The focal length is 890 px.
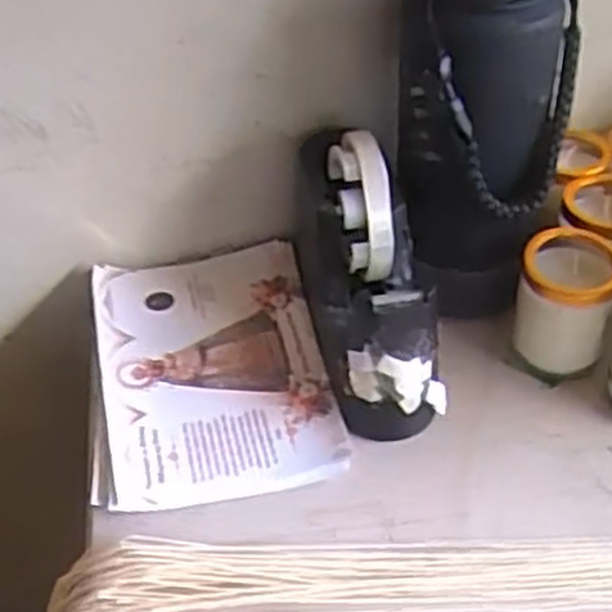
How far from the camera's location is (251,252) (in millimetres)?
669

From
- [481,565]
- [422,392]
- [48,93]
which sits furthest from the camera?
[48,93]

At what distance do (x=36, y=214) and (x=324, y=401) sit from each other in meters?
0.247

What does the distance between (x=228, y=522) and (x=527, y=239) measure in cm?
24.9

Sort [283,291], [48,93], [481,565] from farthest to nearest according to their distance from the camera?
1. [283,291]
2. [48,93]
3. [481,565]

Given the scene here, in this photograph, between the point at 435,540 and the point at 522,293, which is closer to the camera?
the point at 435,540

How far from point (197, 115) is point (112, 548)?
29.5 centimetres

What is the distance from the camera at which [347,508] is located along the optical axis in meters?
0.495

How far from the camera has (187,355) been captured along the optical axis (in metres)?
0.594

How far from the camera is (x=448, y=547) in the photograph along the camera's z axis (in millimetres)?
467

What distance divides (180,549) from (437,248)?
0.246 m

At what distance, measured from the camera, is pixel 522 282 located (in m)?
0.543

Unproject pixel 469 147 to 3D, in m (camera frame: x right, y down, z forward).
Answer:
(0.094, -0.090, 0.507)

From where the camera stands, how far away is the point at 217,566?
1.522ft

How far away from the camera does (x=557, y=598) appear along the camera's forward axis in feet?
1.463

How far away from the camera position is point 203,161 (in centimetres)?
64.0

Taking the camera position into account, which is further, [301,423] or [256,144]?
[256,144]

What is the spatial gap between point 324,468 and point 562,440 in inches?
5.76

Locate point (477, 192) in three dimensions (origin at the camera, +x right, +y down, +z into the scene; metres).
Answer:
(0.101, -0.066, 0.522)

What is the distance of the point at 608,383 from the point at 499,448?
0.302 ft

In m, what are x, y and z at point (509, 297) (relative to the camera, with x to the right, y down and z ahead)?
(0.138, -0.005, 0.594)

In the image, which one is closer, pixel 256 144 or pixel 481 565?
pixel 481 565

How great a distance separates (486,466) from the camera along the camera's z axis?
20.21 inches
